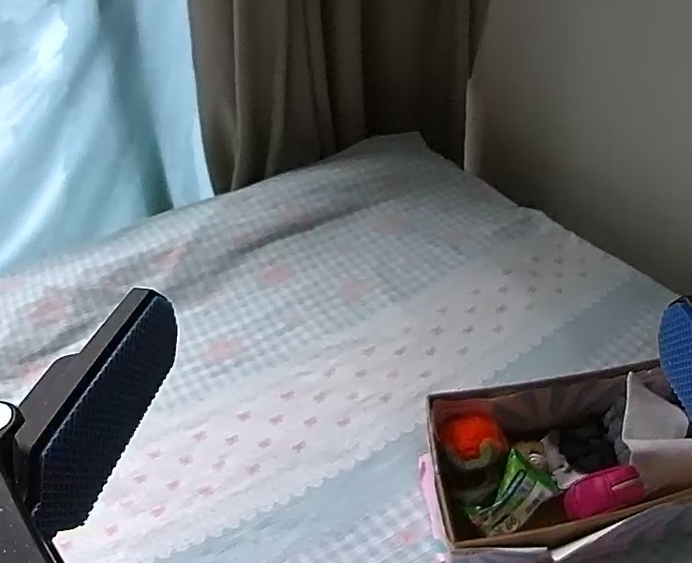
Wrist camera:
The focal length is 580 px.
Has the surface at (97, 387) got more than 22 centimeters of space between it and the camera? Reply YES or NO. NO
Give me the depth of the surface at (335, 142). Roughly 113.9 centimeters
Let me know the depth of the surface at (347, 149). Roughly 105.7 centimeters
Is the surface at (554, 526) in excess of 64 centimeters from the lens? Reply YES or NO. NO
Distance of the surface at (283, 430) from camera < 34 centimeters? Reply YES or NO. NO
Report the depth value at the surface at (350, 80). Roughly 107.5 centimeters
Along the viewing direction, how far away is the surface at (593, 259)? Roughly 85.2 centimeters
